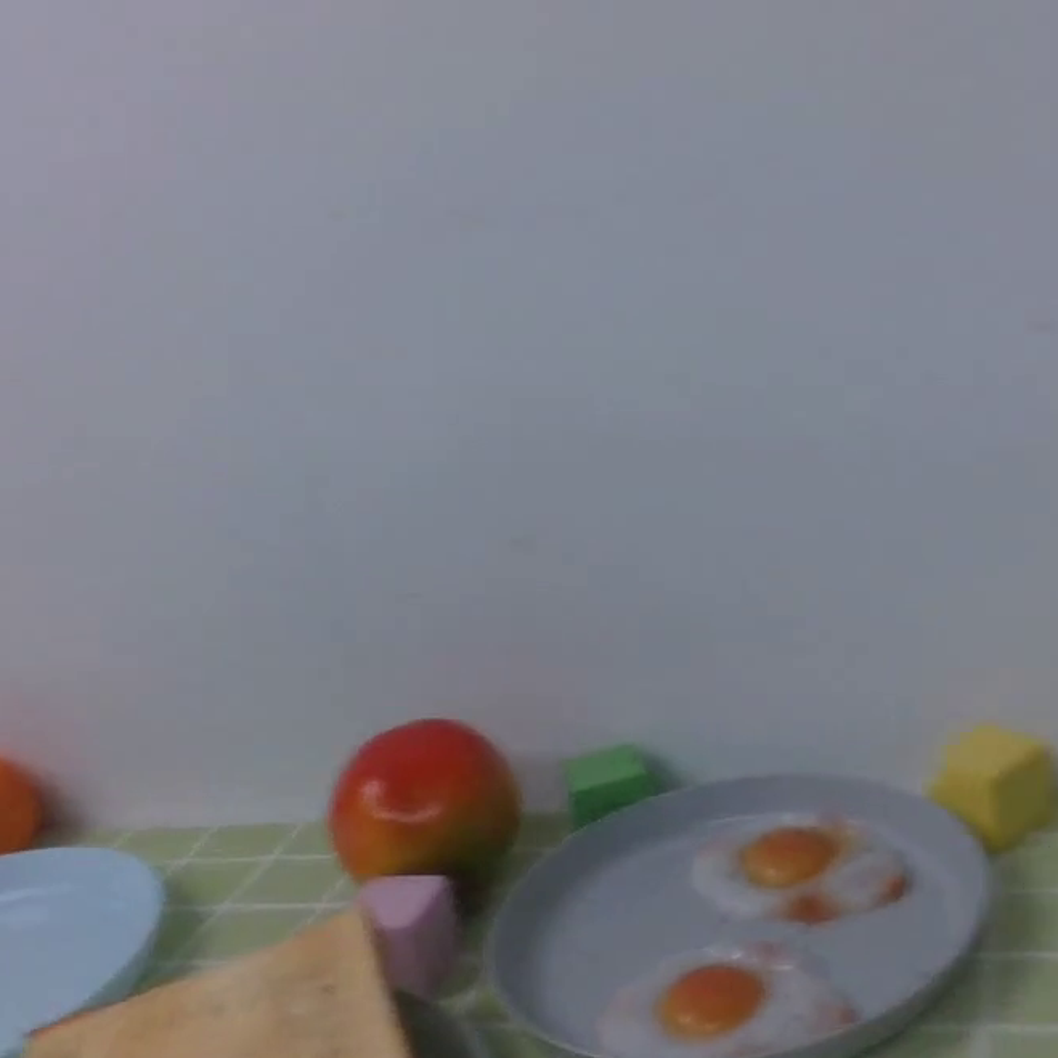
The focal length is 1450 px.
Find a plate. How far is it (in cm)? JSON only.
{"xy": [607, 912], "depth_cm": 58.1}
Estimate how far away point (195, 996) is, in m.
0.49
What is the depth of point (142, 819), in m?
0.74
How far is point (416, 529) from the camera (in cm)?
63.7
